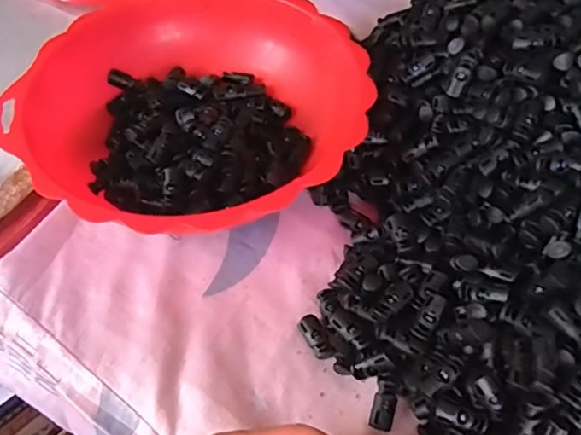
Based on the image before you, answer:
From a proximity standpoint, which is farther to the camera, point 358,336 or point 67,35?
point 67,35

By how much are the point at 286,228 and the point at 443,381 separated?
0.151m

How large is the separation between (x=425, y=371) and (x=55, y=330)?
0.761ft

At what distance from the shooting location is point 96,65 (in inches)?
17.02

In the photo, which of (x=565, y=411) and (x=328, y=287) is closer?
(x=565, y=411)

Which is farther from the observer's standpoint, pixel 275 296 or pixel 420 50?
pixel 420 50

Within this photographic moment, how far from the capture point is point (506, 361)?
0.296m

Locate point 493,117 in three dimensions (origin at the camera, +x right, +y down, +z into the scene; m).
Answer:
(0.127, -0.063, 0.364)

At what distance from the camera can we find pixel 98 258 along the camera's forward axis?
1.229 ft

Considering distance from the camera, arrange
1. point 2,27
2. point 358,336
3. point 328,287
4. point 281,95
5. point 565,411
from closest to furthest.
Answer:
point 565,411 → point 358,336 → point 328,287 → point 281,95 → point 2,27

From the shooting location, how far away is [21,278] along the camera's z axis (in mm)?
361

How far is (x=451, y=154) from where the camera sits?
373 millimetres

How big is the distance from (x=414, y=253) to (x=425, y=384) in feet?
0.288

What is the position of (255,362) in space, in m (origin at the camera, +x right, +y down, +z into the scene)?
(-0.022, 0.091, 0.334)

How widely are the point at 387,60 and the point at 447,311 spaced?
21.7 centimetres

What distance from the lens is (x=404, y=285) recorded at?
338 mm

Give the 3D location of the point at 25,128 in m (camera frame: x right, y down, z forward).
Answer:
(-0.186, -0.063, 0.364)

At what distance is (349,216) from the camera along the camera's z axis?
1.296 feet

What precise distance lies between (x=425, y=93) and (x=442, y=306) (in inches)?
6.53

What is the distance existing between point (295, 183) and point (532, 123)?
15.8cm

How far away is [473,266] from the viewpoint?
1.097 feet

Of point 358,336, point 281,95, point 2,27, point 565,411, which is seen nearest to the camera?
point 565,411

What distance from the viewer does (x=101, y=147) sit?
1.373ft
